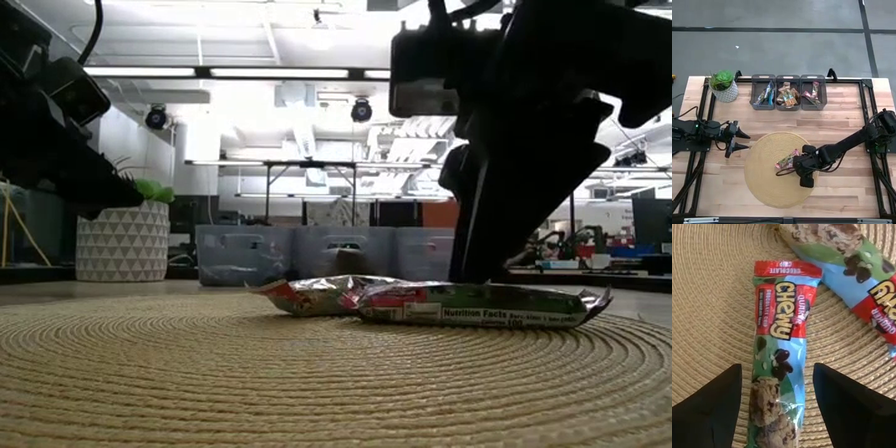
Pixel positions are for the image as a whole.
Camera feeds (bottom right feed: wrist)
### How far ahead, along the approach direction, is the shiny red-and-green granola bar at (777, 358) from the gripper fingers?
6 millimetres

